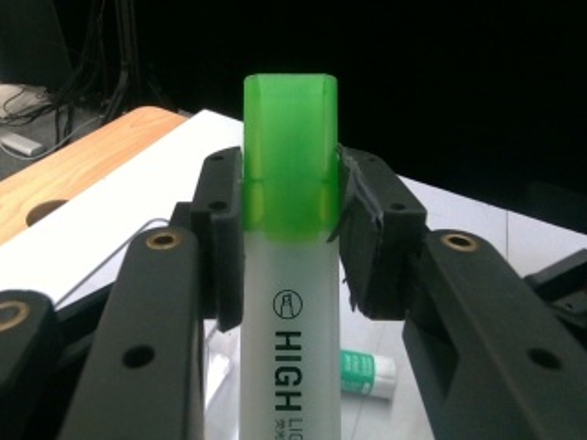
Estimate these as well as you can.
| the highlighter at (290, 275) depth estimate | 3.4 inches |
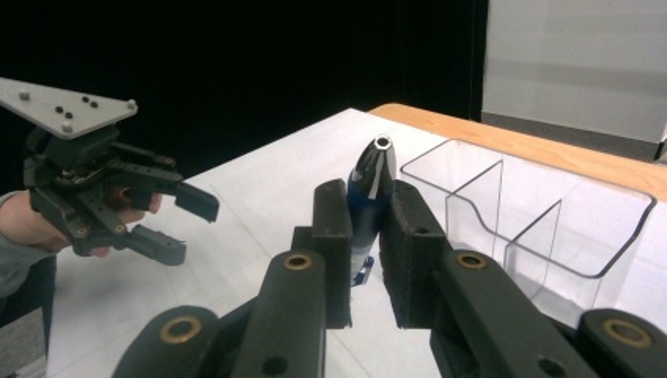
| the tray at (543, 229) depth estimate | 8.4 inches |
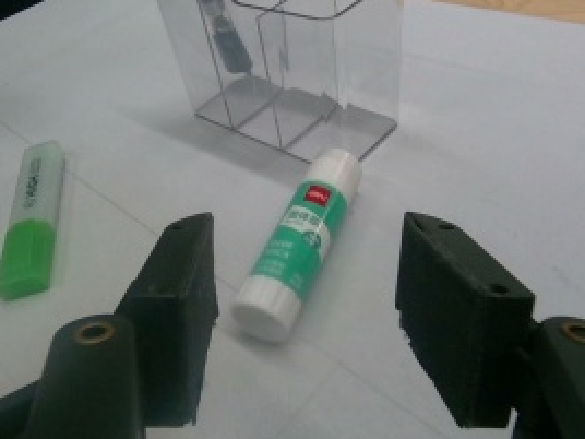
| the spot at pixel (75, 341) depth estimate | 2.5 inches |
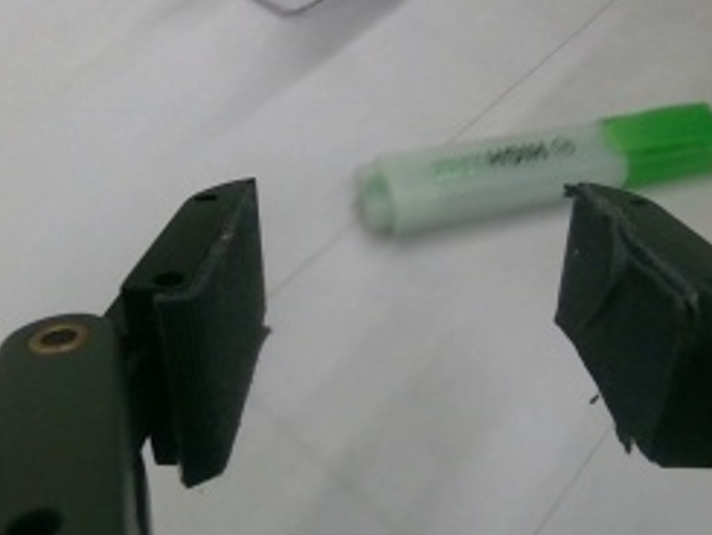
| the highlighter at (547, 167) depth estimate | 7.4 inches |
